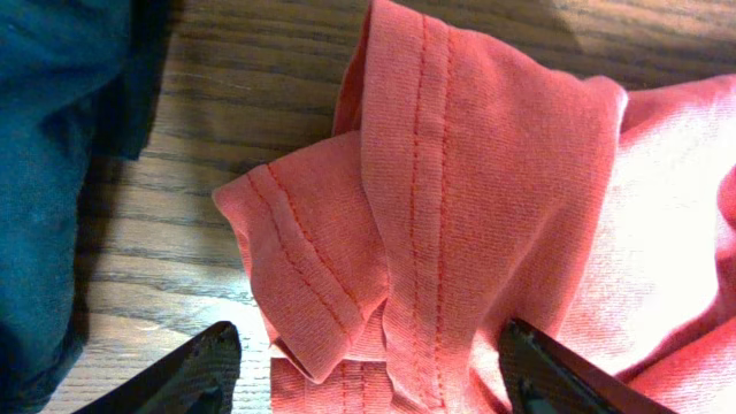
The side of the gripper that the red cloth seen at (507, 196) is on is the right.
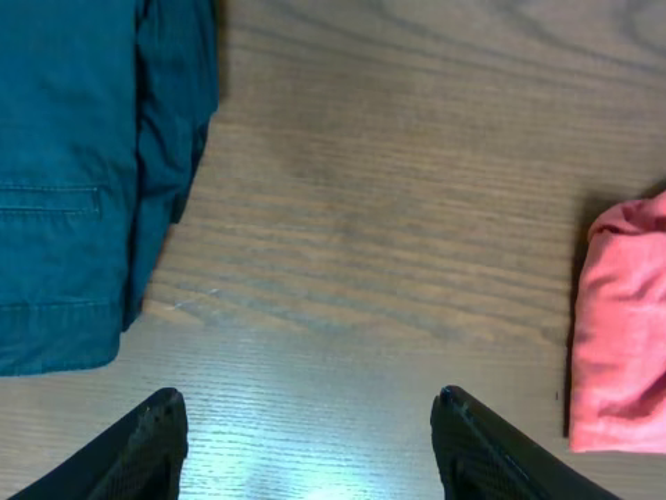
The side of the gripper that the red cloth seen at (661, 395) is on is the right.
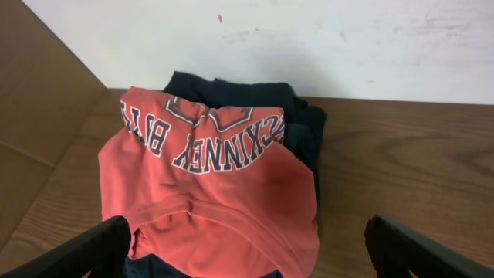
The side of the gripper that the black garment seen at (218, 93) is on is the left.
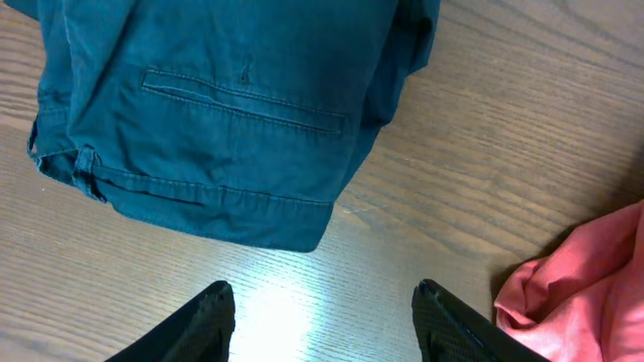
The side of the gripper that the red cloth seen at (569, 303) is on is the right.
